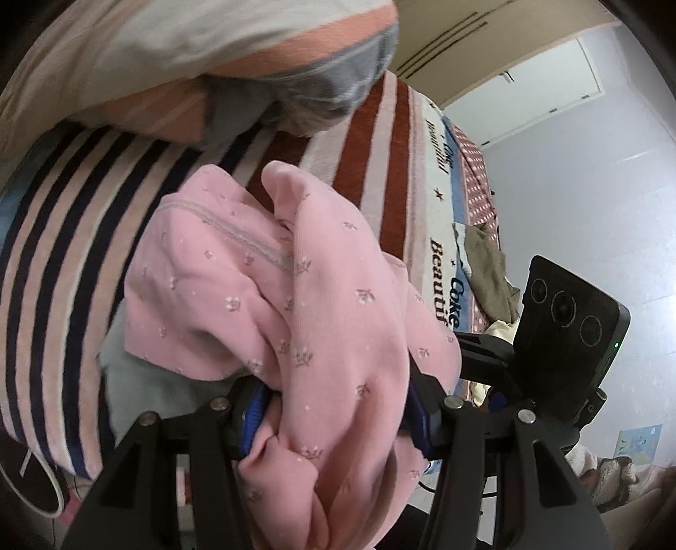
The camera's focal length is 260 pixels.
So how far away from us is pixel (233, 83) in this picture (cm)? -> Roughly 23.6 centimeters.
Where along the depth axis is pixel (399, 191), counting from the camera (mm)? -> Roughly 621 millimeters.
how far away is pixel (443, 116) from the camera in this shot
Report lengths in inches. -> Roughly 36.5 inches.
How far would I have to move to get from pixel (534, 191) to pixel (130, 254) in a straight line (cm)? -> Roughly 267.7 centimeters.
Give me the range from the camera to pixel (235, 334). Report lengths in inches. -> Roughly 4.0 inches.
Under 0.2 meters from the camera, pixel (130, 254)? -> No.
